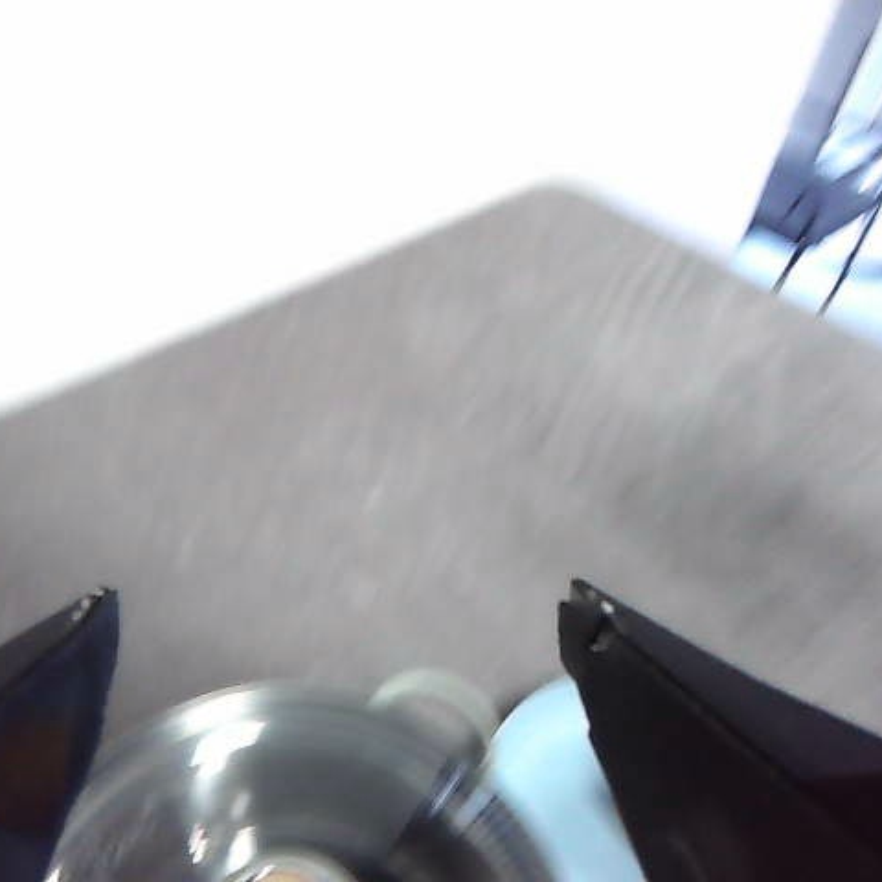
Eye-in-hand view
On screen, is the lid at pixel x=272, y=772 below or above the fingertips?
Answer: below
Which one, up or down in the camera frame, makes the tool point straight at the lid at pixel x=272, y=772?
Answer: down
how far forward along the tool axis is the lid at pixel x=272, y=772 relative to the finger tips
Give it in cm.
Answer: 20.2
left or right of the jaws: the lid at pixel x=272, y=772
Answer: left
